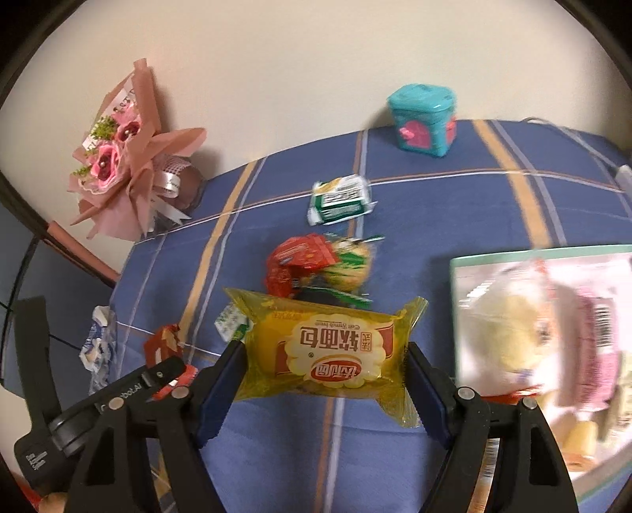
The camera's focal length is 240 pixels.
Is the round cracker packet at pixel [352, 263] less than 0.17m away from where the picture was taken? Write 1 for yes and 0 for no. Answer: 0
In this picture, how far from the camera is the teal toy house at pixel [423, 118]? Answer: 0.227m
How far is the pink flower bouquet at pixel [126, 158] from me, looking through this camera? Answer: 0.238m
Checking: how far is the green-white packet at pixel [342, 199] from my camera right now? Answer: 0.253m
